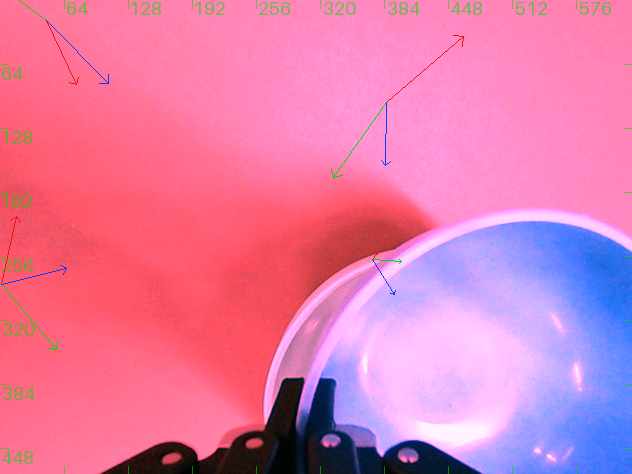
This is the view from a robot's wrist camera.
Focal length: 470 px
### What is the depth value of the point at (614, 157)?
Around 242 mm

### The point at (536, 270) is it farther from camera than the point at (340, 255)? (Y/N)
N

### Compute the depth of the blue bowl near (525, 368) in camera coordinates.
Around 180 mm

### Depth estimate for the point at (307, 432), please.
Around 128 mm

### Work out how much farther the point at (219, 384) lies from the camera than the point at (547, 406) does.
Around 71 mm

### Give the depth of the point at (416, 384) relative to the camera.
Around 183 mm

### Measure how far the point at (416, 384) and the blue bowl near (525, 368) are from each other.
Around 43 mm

